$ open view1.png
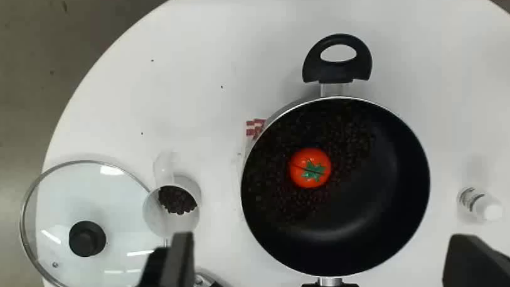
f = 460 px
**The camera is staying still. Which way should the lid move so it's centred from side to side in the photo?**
right

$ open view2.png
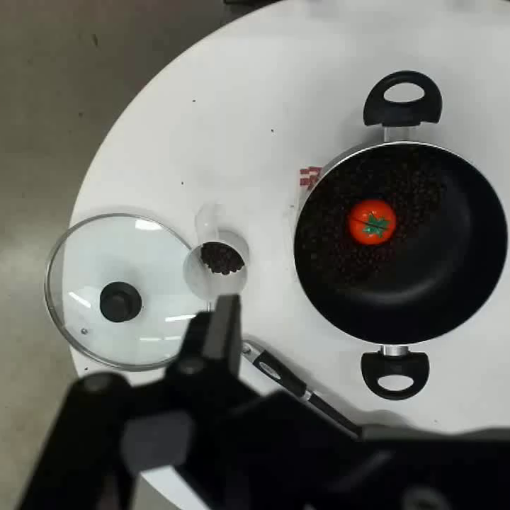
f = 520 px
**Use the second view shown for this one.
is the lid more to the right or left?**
left

